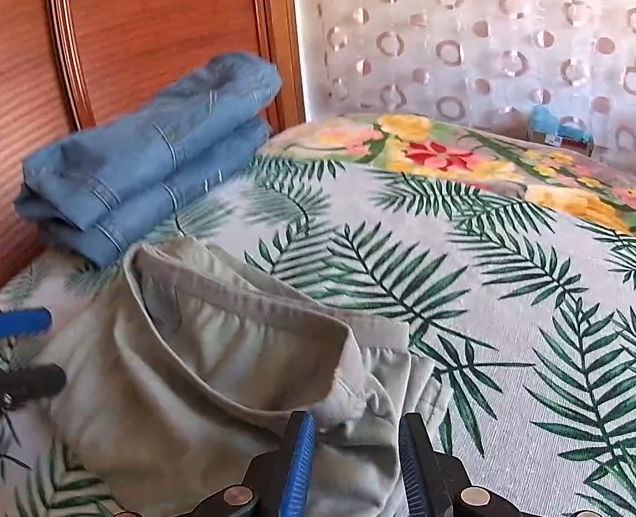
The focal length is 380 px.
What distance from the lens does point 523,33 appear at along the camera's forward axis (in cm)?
141.6

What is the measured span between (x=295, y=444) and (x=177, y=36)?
1083 millimetres

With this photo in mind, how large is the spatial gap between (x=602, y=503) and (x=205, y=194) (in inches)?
15.56

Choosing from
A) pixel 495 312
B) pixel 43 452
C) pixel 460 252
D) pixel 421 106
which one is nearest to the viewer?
pixel 43 452

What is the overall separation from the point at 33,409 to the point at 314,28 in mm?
2266

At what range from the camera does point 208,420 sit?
0.160 m

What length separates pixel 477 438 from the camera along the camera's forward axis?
14.8 cm

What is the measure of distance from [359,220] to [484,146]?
1.042m

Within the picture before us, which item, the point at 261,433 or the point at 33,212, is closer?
the point at 261,433

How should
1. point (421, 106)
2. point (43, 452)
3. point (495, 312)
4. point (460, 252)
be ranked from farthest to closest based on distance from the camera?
point (421, 106), point (460, 252), point (495, 312), point (43, 452)

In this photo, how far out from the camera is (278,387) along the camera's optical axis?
169 millimetres

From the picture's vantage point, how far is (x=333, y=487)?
132 mm

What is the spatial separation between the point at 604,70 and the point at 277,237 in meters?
1.870

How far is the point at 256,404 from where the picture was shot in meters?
0.164

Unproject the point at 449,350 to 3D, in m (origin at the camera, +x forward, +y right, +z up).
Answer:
(0.191, 0.069, -0.047)

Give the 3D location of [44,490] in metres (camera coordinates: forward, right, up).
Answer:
(0.136, -0.148, -0.108)

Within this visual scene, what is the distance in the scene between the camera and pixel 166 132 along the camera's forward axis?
13.05 inches

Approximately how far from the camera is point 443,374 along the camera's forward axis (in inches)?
7.06

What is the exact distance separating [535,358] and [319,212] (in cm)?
20.2

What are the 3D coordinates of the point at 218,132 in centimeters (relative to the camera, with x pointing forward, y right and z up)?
(35.9, -9.8, 12.6)

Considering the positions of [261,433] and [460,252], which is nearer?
[261,433]

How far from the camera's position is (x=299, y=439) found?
9.9cm
